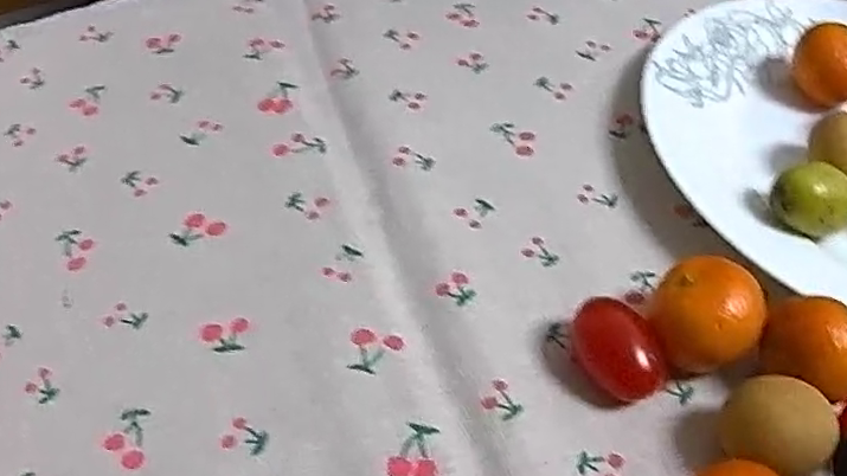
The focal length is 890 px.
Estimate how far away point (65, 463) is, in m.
0.21
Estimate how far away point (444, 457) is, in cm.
22.3
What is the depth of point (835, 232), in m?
0.27
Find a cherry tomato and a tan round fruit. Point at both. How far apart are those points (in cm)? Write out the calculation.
Cherry tomato: at (616, 347), depth ~ 23.1 cm
Tan round fruit: at (774, 423), depth ~ 21.3 cm
Difference in the image plane ~ 4.2 cm
Depth difference = 23.1 - 21.3 = 1.8 cm
Distance = sqrt(difference in the image plane**2 + depth difference**2) = sqrt(4.2**2 + 1.8**2) = 4.6 cm
